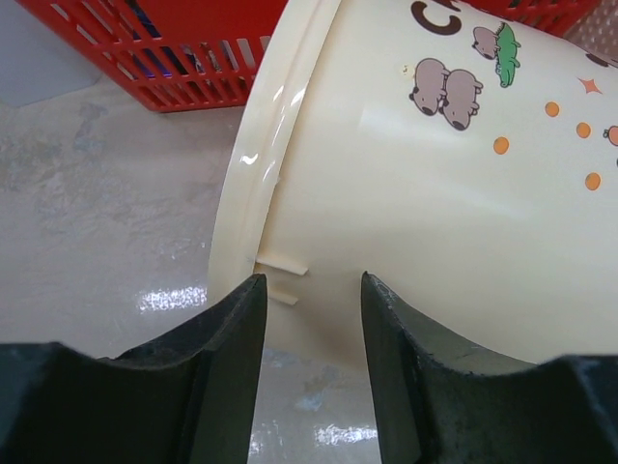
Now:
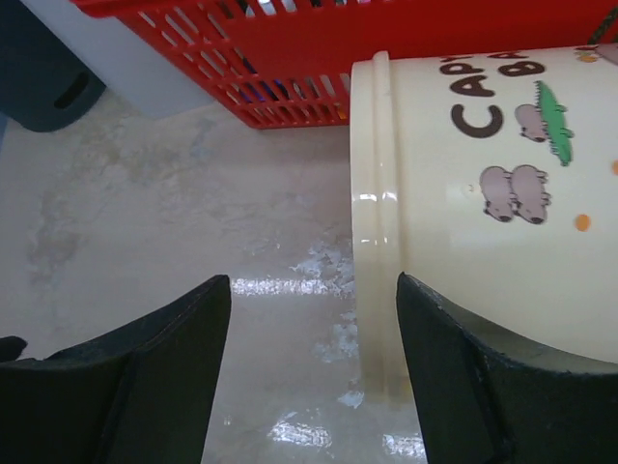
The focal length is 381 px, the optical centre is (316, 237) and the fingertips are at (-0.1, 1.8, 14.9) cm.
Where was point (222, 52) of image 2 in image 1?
[114, 6]
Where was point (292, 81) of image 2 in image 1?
[204, 48]
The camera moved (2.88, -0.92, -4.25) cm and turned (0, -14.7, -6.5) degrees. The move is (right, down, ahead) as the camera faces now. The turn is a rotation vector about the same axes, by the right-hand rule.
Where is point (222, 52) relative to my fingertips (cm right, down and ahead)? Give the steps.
In image 1: (114, 6)
Lens distortion: small
Corrected for the turn = (114, 6) rotated by (0, 14.7, 6.5) degrees = (250, 11)
Shift in y = 11 − 52 = -41 px
Pixels from centre = 11 − 237 = -226 px
Depth = (focal length × move down − pixels from centre × move ahead) ÷ shift = (381 × (-0.92) − (-226) × (-4.25)) ÷ (-41) = (-350.52 − 960.5) ÷ (-41) = -1311.02 ÷ (-41) = 32.0 cm
Right of the camera ≈ -8.0 cm
Down from the camera ≈ -15.7 cm
From the fingertips = (right, down, depth) − fingertips = (-8.0, -15.7, 32.0) − (-0.1, 1.8, 14.9) = (-7.9, -17.5, 17.1) cm
Would the fingertips close on that exact spot? no
